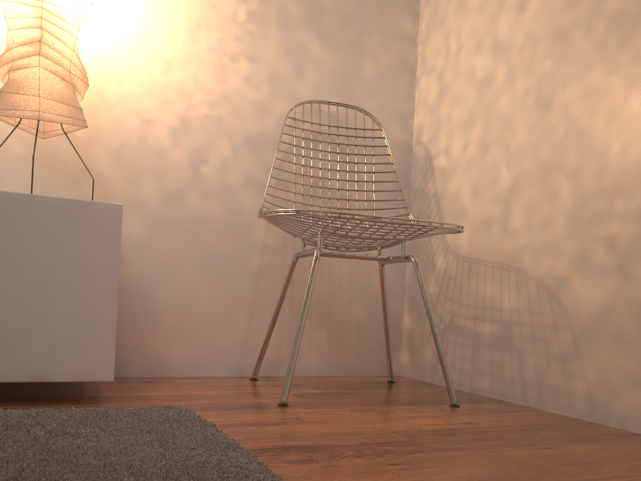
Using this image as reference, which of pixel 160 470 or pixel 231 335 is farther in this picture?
pixel 231 335

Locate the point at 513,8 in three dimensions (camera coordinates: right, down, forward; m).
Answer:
(0.56, -0.66, 1.86)

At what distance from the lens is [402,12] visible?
228 cm

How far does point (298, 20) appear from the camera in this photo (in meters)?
2.11

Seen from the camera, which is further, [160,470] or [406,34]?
[406,34]

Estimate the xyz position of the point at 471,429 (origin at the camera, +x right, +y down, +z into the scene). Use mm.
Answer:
(318, 395, 1274)

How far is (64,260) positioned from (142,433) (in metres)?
0.49

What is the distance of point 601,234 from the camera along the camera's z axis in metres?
1.48

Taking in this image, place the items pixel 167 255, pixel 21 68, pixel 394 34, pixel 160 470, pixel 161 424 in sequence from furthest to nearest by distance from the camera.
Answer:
pixel 394 34
pixel 167 255
pixel 21 68
pixel 161 424
pixel 160 470

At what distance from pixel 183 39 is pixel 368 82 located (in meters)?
0.63

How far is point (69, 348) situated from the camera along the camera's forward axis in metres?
1.32

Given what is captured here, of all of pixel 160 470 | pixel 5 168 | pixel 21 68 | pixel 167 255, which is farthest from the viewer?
pixel 167 255

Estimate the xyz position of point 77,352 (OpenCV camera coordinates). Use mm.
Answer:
(-521, 239, 1326)

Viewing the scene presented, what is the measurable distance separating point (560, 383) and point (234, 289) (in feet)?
3.25

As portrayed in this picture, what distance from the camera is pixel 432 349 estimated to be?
2.04 m

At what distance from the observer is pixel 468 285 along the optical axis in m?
1.90

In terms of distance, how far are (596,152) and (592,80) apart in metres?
0.18

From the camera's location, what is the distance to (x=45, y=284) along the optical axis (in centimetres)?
131

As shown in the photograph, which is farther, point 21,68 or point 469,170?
point 469,170

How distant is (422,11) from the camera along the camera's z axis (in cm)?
230

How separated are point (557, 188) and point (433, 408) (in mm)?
650

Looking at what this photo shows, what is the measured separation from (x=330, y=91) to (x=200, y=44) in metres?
0.45

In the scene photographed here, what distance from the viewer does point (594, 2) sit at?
62.4 inches
